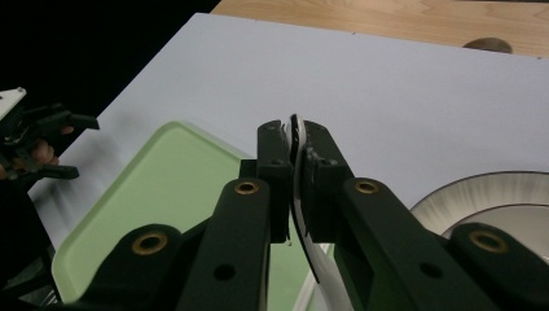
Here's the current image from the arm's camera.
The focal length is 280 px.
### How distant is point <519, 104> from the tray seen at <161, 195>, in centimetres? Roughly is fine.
41 cm

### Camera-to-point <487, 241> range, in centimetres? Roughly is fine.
About 6 cm.

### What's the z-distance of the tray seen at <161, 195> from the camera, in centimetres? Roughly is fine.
Roughly 38 cm from the viewpoint.

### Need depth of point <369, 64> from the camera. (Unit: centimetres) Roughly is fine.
Its depth is about 35 cm.

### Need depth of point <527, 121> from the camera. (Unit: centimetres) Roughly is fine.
Roughly 24 cm from the viewpoint.

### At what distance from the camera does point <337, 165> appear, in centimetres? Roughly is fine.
8 cm from the camera.

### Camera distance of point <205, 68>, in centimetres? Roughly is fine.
Its depth is about 50 cm.

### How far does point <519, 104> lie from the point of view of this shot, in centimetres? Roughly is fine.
I'd say 25 cm.

